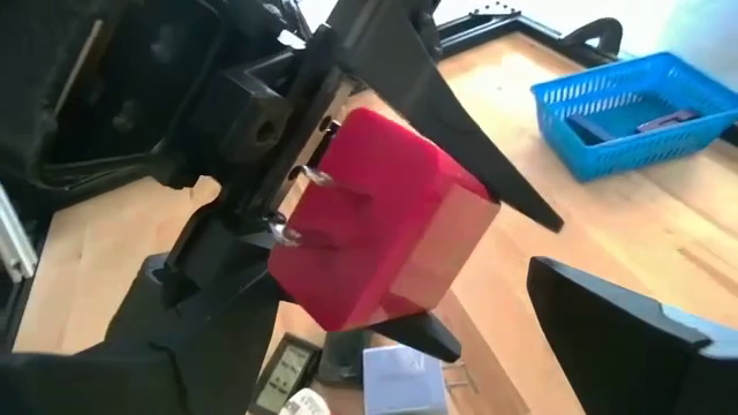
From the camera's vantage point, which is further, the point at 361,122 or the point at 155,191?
the point at 155,191

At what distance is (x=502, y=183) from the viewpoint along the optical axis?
0.346ft

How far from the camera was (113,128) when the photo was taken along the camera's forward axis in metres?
0.087

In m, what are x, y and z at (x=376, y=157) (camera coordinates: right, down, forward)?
(0.000, -0.011, 0.080)

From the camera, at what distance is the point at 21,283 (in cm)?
42.0

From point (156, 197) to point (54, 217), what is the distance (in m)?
0.144

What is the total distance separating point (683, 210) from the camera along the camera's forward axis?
331 millimetres

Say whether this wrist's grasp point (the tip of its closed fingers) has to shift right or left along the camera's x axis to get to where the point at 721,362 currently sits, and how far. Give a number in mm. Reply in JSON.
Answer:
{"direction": "right", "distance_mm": 40}

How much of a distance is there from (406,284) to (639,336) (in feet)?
0.156

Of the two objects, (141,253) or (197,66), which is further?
(141,253)

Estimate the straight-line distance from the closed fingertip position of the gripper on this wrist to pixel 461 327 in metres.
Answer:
0.213

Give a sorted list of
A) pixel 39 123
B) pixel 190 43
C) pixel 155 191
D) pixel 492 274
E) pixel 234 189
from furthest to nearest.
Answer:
pixel 155 191 → pixel 492 274 → pixel 234 189 → pixel 190 43 → pixel 39 123

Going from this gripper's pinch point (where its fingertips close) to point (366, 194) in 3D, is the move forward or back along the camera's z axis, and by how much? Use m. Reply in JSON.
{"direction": "back", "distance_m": 0.028}

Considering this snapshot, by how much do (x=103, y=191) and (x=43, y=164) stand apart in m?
0.537

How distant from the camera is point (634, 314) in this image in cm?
7.0

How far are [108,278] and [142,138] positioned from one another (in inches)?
15.62

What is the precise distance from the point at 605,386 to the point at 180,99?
0.121m

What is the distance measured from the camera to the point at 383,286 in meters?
0.083

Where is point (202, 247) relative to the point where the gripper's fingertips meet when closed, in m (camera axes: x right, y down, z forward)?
(-0.065, -0.006, 0.007)

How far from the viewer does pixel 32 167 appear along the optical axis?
0.214ft

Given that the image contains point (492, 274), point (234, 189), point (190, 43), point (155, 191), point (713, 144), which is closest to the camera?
point (190, 43)

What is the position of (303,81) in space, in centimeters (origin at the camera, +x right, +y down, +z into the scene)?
(-2.2, -3.8, 11.4)

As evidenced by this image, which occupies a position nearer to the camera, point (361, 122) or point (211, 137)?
point (361, 122)

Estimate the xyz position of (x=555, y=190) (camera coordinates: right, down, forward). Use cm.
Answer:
(17.8, -1.6, 37.1)

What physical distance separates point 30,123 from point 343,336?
263 mm

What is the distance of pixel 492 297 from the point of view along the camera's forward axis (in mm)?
310

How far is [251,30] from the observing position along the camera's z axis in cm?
10.2
